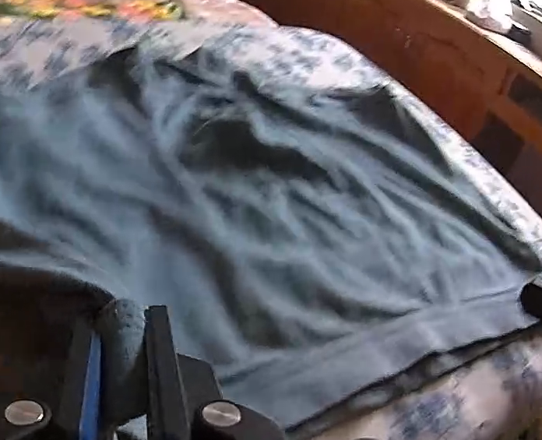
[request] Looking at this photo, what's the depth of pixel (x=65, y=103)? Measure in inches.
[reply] 11.3
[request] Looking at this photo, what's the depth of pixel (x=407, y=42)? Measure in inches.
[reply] 57.8
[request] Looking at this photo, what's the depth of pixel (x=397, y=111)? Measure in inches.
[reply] 16.7
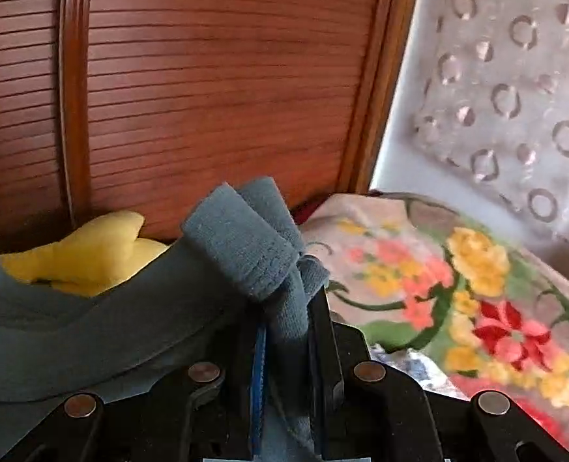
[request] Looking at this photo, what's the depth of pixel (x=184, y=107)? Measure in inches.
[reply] 27.2
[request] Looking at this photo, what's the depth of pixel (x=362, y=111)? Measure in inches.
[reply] 39.9
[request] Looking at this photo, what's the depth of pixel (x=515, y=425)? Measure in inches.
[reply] 2.5
